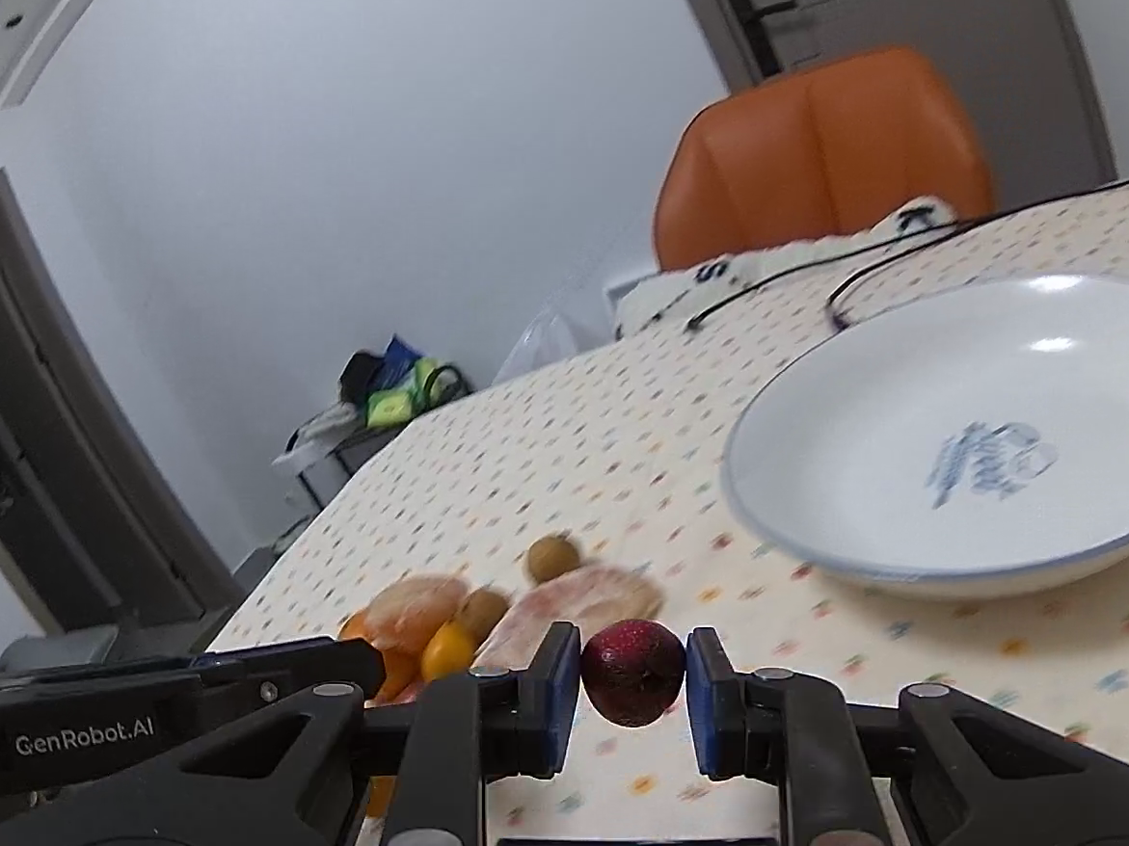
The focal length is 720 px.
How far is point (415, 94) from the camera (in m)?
1.649
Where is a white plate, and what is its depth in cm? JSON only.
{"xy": [994, 438], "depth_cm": 26.4}
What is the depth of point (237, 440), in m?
2.391
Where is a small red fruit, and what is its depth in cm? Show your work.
Location: (635, 660)
Endpoints: (597, 634), (668, 705)
Size in pixels = sqrt((668 - 597)**2 + (705 - 634)**2) = 100 px
True size ~ 1.8 cm
Distance from the camera = focal length * true size / size in pixels = 720 * 1.8 / 100 = 13.0 cm
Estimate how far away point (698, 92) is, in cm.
153.6
